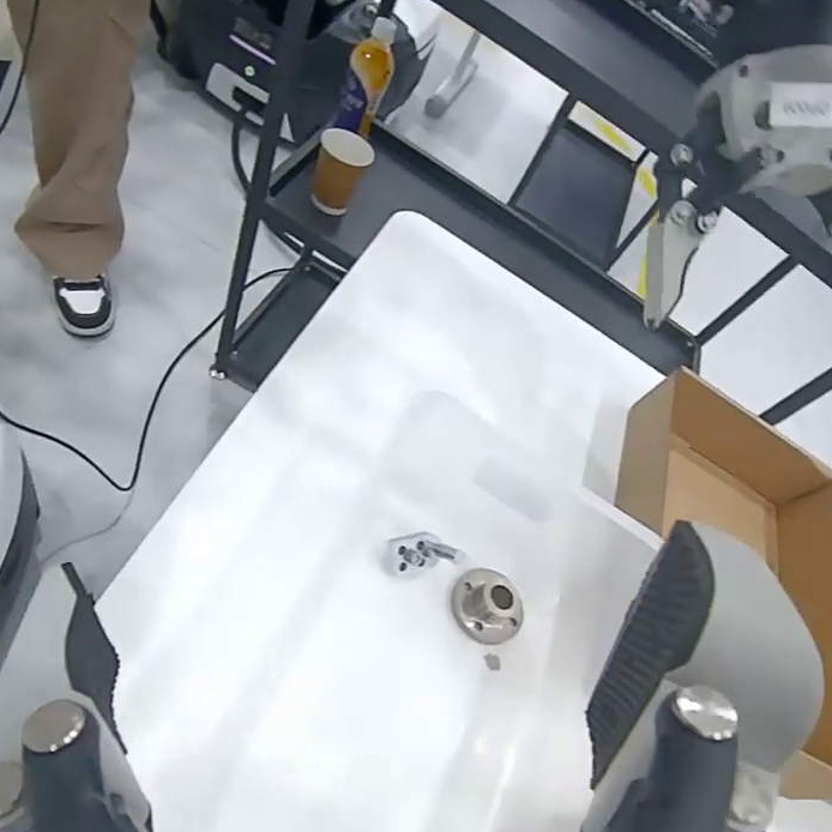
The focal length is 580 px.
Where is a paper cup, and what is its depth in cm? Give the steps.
Location: (343, 160)
Edges: (316, 208), (354, 133)
Apparent size = √((354 - 316)² + (208 - 133)²) = 84 px
Physical size ≈ 10.9 cm
Distance = focal length · physical size / apparent size = 580 · 10.9 / 84 = 75.3 cm
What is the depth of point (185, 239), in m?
1.171
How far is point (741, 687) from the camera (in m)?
0.077
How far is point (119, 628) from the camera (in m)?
0.310
